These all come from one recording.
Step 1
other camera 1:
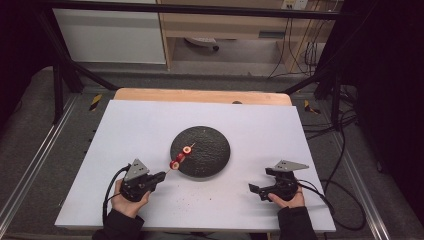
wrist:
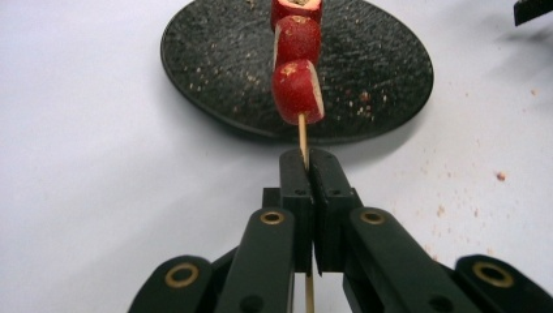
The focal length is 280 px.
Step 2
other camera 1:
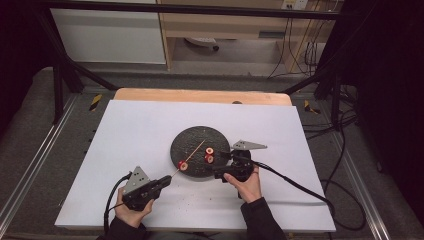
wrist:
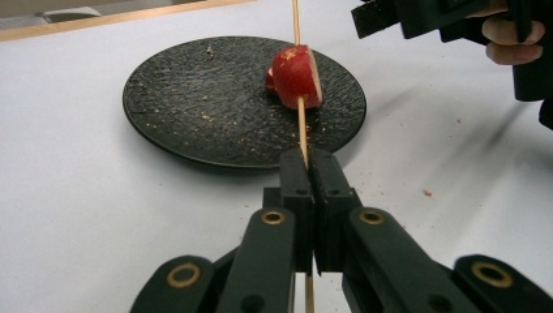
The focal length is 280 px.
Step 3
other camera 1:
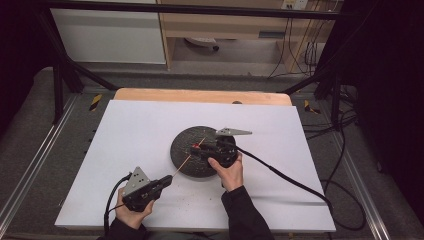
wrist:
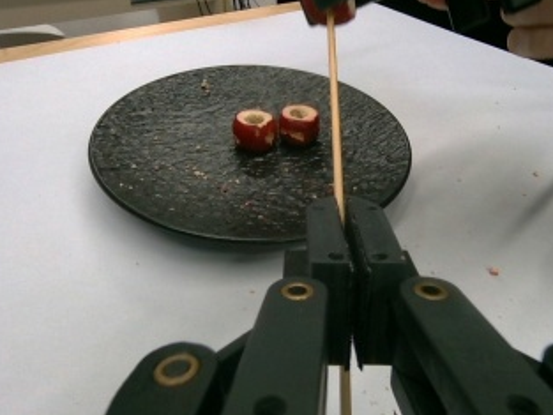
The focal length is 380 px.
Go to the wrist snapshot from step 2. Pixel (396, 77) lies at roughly 34.1 cm from the camera.
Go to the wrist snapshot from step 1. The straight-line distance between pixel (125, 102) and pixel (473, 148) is 25.1 cm.
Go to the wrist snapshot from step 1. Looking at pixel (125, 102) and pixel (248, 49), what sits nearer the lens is pixel (125, 102).
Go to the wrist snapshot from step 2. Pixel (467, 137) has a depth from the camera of 26.6 cm.
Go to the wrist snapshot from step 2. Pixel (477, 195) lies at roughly 21.5 cm from the camera.
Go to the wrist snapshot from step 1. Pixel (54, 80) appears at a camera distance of 20.7 cm.
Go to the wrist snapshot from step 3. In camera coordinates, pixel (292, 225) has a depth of 20.5 cm.
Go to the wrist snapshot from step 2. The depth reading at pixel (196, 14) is 42.2 cm.
